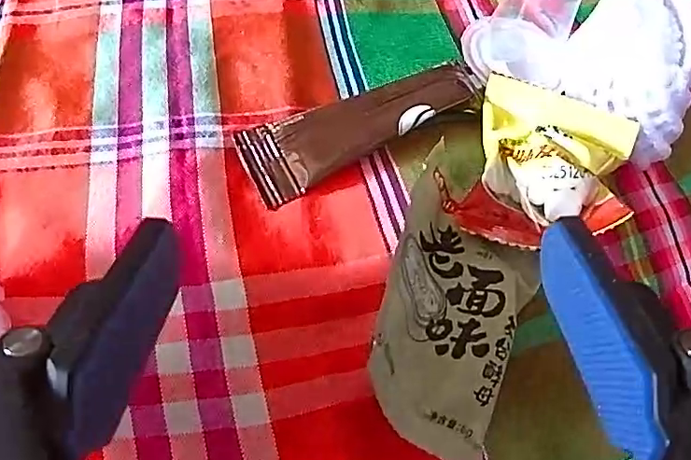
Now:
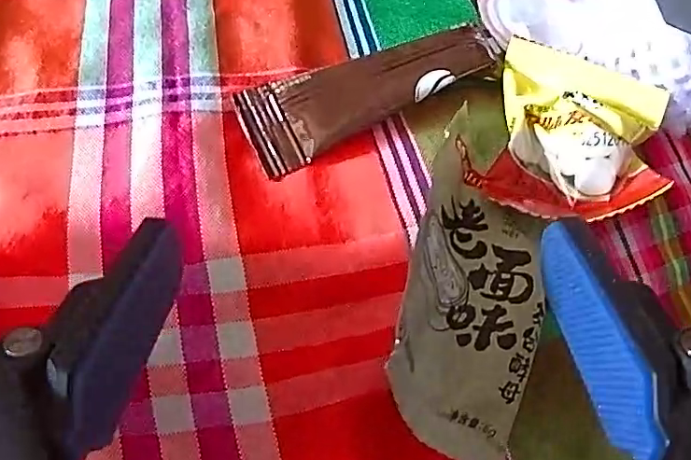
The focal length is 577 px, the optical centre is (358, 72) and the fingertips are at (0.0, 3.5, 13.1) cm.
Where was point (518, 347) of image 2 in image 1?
[491, 355]
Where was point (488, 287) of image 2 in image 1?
[464, 303]
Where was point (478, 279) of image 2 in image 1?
[455, 296]
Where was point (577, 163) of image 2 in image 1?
[546, 194]
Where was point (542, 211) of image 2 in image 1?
[511, 238]
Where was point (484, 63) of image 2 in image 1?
[464, 97]
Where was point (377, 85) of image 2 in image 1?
[365, 121]
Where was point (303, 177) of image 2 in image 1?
[298, 207]
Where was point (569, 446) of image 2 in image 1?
[545, 446]
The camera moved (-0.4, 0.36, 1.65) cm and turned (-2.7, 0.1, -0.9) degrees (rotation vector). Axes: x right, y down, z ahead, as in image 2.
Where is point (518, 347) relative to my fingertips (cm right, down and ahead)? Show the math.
In image 1: (491, 355)
Lens distortion: large, but it mostly cancels out here
Without the rotation = (491, 355) rotated by (2.7, -0.1, 0.9) degrees = (483, 324)
Parallax in x = 483 − 518 = -35 px
Pixels from centre = 483 − 358 = 125 px
Depth = (focal length × move right − pixels from centre × move ahead) / parallax = (577 × (-0.4) − 125 × 1.65) / (-35) = (-230.8 − 206.25) / (-35) = -437.05 / (-35) = 12.5 cm
Right of the camera ≈ 3.9 cm
Down from the camera ≈ 6.7 cm
Offset = (right, down, depth) − fingertips = (3.9, 6.7, 12.5) − (0.0, 3.5, 13.1) = (3.9, 3.2, -0.6) cm
Is that point where the fingertips would close? no
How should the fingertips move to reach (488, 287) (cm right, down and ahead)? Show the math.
In image 1: (464, 303)
Lens distortion: large, but it mostly cancels out here
Without the rotation = (464, 303) rotated by (2.7, -0.1, 0.9) degrees = (458, 274)
Parallax in x = 458 − 488 = -30 px
Pixels from centre = 458 − 358 = 100 px
Depth = (focal length × move right − pixels from centre × move ahead) / parallax = (577 × (-0.4) − 100 × 1.65) / (-30) = (-230.8 − 165) / (-30) = -395.8 / (-30) = 13.2 cm
Right of the camera ≈ 3.2 cm
Down from the camera ≈ 5.3 cm
Offset = (right, down, depth) − fingertips = (3.2, 5.3, 13.2) − (0.0, 3.5, 13.1) = (3.2, 1.8, 0.1) cm
Is that point where the fingertips would close? maybe
